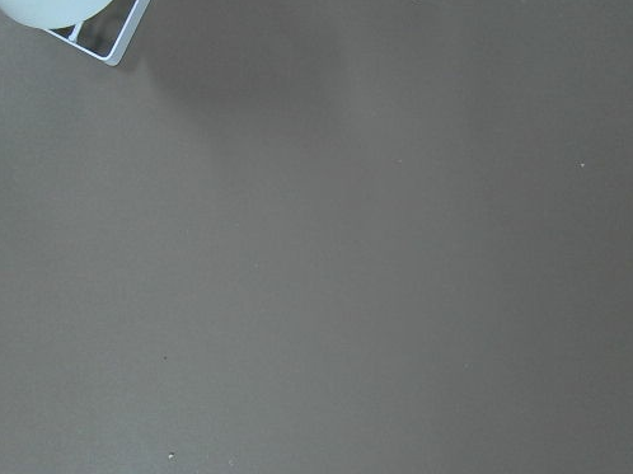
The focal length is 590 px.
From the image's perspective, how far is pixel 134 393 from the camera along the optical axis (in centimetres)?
36.4

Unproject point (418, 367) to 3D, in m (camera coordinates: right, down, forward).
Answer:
(0.062, 0.080, 0.362)

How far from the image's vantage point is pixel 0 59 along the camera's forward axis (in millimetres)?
356

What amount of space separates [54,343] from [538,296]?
298 millimetres

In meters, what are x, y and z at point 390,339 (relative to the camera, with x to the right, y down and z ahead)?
(0.045, 0.063, 0.361)

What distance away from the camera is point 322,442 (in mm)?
364

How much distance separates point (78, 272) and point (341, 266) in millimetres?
162

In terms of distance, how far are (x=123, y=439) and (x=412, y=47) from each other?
0.30 m

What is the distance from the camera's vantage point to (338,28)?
0.35 meters

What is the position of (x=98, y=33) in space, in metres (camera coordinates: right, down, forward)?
(-0.131, -0.122, 0.353)

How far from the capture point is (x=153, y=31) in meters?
0.35

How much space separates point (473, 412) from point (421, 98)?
0.19 metres

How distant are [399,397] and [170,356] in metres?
0.14

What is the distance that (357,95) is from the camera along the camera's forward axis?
355 millimetres

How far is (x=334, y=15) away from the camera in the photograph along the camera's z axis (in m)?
0.35

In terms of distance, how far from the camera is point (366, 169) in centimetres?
35.7

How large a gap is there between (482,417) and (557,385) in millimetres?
49

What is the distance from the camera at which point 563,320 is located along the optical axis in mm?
359
